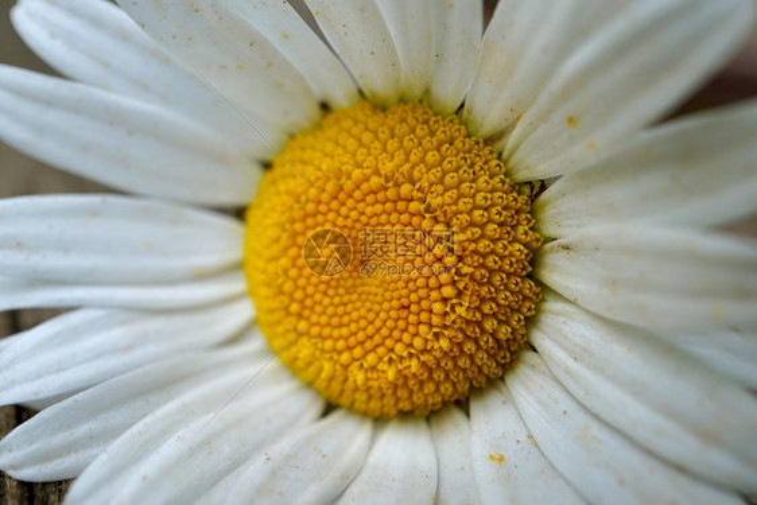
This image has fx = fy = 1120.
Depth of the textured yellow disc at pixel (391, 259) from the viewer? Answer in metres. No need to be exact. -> 0.06 m
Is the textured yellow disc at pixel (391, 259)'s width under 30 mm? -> Yes
